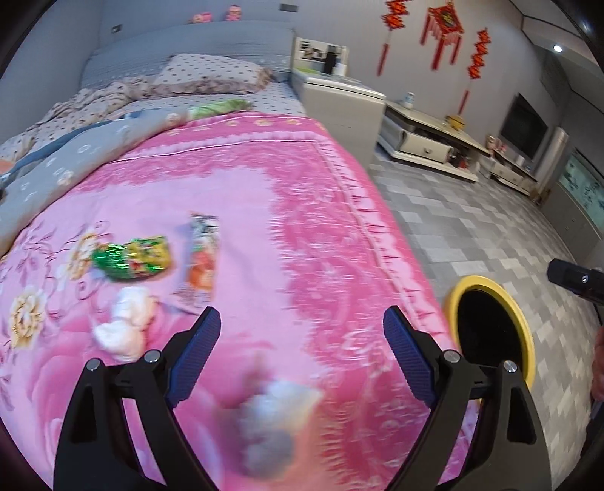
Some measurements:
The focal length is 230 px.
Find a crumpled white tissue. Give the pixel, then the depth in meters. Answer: <126, 324>, 0.151 metres
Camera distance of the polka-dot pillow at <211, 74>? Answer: Roughly 1.085 metres.
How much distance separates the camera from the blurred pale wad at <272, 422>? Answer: Roughly 0.118 metres.
